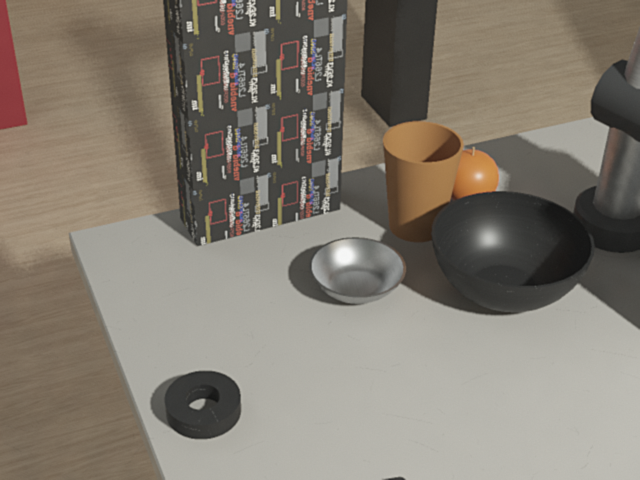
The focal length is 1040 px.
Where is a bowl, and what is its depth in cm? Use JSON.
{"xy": [357, 269], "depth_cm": 113.8}
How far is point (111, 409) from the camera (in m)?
2.164
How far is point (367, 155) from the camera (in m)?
2.965
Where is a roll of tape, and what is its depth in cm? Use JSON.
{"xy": [205, 418], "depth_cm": 93.8}
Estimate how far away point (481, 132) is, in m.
3.077
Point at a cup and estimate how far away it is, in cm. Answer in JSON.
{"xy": [419, 181], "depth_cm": 112.3}
